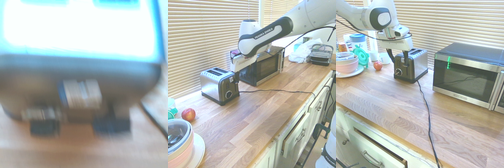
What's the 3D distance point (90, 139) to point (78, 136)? 1.9 cm
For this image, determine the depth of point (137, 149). 32.0 cm
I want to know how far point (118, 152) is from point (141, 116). 6.5 cm
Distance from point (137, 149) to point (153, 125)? 4.3 cm
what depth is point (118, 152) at 31.6 cm
